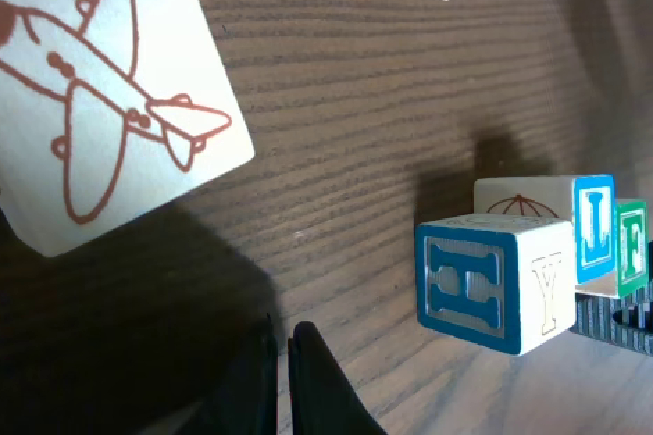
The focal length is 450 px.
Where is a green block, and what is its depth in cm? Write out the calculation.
Pixel: (632, 217)
Edges: (632, 199), (632, 292)
Apparent size = 292 - 199 = 93 px
Real size ~ 3.1 cm
Distance = focal length * real size / apparent size = 450 * 3.1 / 93 = 15.0 cm
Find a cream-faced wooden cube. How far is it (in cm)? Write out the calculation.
Pixel: (493, 259)
Edges: (417, 284), (574, 284)
Apparent size = 574 - 417 = 157 px
Real size ~ 4.0 cm
Distance = focal length * real size / apparent size = 450 * 4.0 / 157 = 11.5 cm
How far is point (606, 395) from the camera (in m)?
0.212
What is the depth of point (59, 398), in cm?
7.5
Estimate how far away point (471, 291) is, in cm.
11.5
